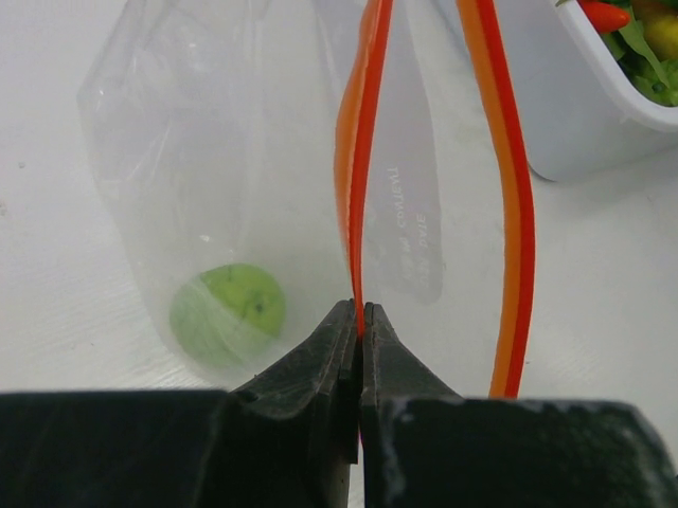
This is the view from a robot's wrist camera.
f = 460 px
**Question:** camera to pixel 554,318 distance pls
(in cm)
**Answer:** 39 centimetres

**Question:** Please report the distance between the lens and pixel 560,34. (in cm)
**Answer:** 33 centimetres

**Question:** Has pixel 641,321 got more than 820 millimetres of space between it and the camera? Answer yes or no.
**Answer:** no

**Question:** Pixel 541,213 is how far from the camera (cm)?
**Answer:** 42 centimetres

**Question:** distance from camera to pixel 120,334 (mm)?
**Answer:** 329 millimetres

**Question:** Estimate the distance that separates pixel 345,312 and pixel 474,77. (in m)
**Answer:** 0.41 metres

